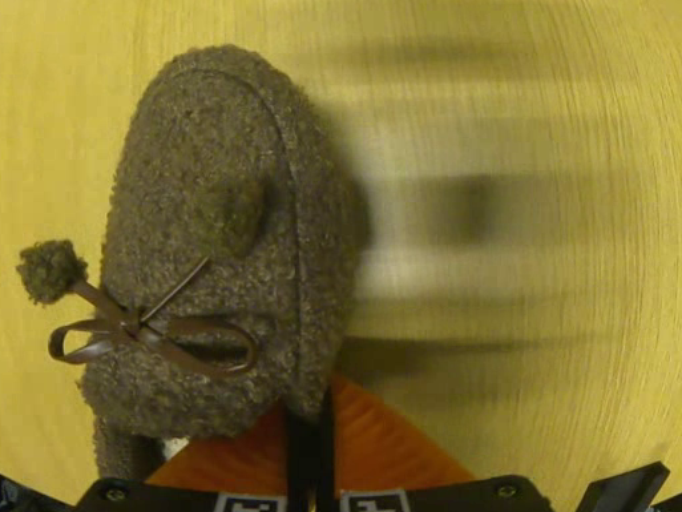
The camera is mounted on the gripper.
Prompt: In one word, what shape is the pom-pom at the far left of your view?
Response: Round

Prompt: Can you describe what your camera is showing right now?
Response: A fuzzy brown slipper-like shoe with a thin bow and pom-poms is just ahead of my gripper, whose orange fingers show at the bottom. It sits against a shiny yellowish surface with fine grain lines and blurry reflections.

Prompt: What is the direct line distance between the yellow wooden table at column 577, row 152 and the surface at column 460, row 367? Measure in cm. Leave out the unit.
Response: 13.4

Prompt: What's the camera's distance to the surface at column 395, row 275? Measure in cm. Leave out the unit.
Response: 20.5

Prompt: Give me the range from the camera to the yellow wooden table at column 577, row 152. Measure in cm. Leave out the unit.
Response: 18.5

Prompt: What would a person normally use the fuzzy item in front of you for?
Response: It is worn on the foot to keep it warm and comfortable.

